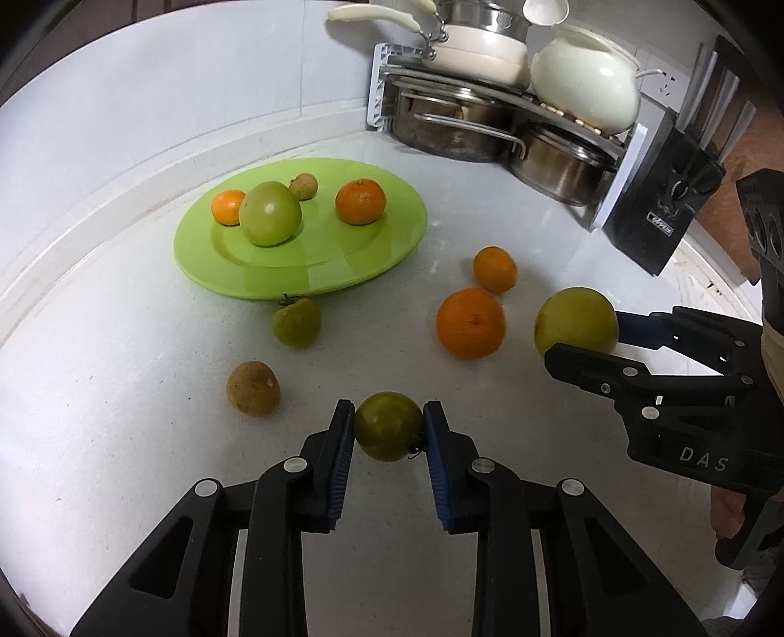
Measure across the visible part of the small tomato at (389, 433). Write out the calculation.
Physical span ≈ 2.8 cm
Edge pixels: (387, 391), (391, 463)
Span in pixels = √((391 - 387)² + (463 - 391)²) = 72 px
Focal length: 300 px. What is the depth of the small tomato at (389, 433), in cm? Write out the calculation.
Distance from the camera = focal length × physical span / span in pixels = 300 × 2.8 / 72 = 11.7 cm
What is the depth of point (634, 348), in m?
0.20
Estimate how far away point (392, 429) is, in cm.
10.6
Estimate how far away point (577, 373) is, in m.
0.12
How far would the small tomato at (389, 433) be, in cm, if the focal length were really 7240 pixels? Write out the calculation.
Distance from the camera = focal length × physical span / span in pixels = 7240 × 2.8 / 72 = 281.6 cm
